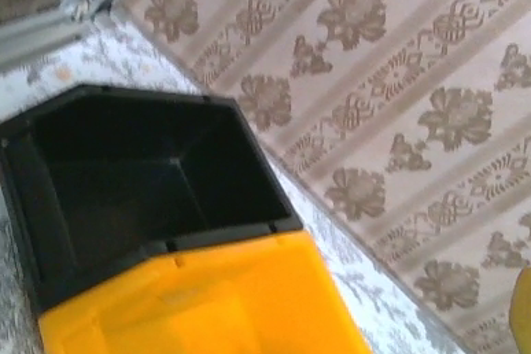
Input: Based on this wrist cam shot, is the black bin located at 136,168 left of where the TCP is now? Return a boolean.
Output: True
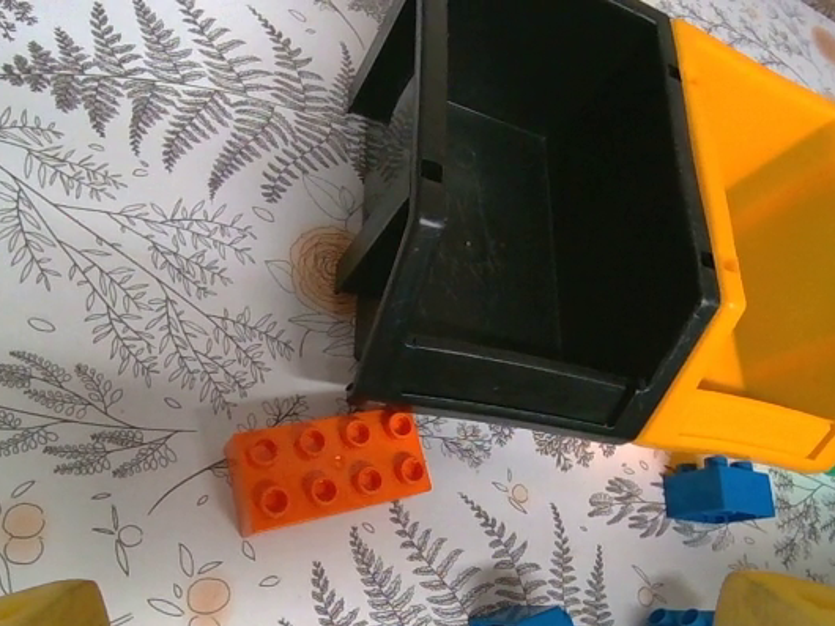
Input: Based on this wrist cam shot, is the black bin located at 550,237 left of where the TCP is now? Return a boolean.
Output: False
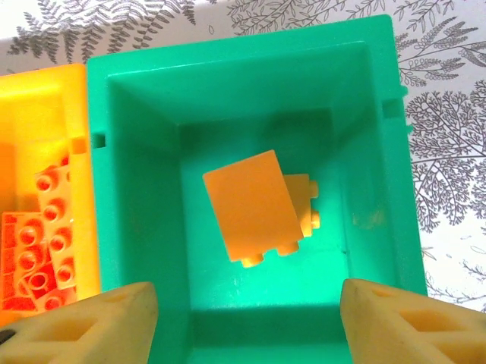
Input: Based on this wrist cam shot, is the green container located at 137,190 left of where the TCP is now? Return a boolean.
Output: True
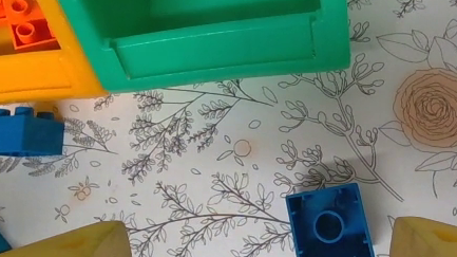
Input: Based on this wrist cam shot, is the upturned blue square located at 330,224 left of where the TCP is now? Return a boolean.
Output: False
